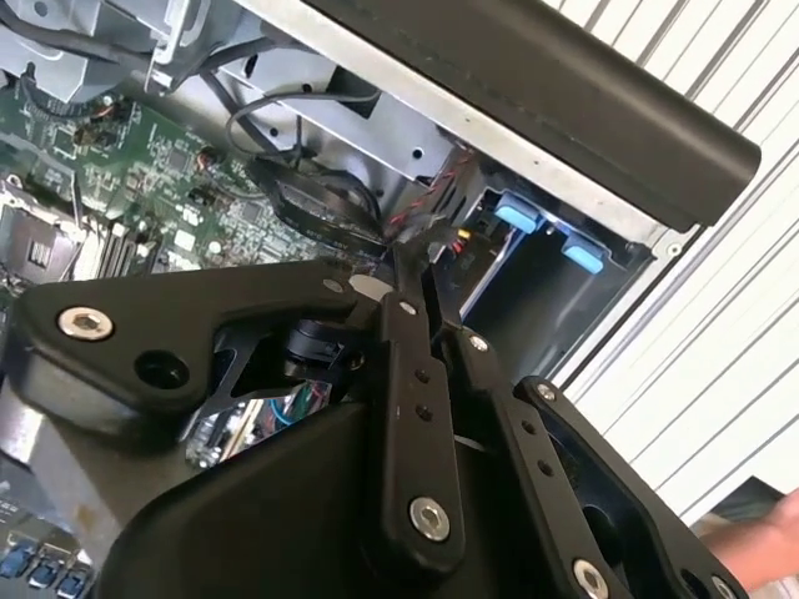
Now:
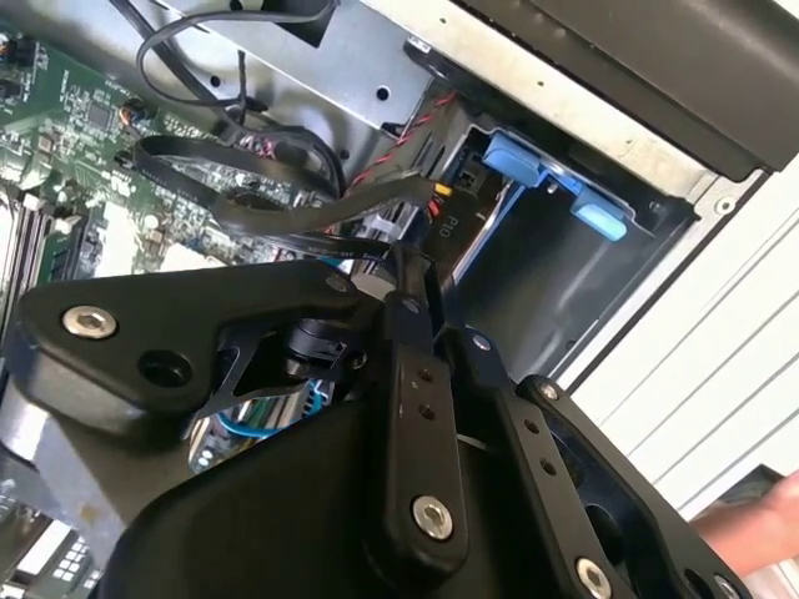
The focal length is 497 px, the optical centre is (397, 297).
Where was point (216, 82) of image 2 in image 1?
[275, 133]
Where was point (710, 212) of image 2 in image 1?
[663, 254]
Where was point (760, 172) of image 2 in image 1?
[698, 226]
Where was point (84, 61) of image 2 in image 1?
[169, 116]
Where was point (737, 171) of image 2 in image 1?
[681, 225]
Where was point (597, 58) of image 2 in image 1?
[575, 146]
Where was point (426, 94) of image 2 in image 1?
[451, 156]
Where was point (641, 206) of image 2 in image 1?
[615, 247]
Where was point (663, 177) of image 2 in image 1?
[627, 228]
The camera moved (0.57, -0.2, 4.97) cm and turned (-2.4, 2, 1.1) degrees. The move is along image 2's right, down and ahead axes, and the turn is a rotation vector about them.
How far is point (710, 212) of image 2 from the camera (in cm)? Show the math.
Same point in image 1: (663, 254)
Lens distortion: small
With the camera's turn undone = (663, 254) rotated by (2.4, -2, -1.1) degrees = (641, 229)
Disparity in x = 641 - 710 = -69 px
Pixels from centre = 641 - 397 = 244 px
Depth = (focal length · move right - pixels from centre · move ahead) / disparity = (497 · 0.57 - 244 · 4.97) / (-69) = (283.29 - 1212.68) / (-69) = -929.39 / (-69) = 13.5 cm
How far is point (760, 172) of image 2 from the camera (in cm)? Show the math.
Same point in image 1: (698, 226)
Lens distortion: small
With the camera's turn undone = (698, 226) rotated by (2.4, -2, -1.1) degrees = (675, 201)
Disparity in x = 675 - 760 = -85 px
Pixels from centre = 675 - 397 = 278 px
Depth = (focal length · move right - pixels from centre · move ahead) / disparity = (497 · 0.57 - 278 · 4.97) / (-85) = (283.29 - 1381.66) / (-85) = -1098.37 / (-85) = 12.9 cm
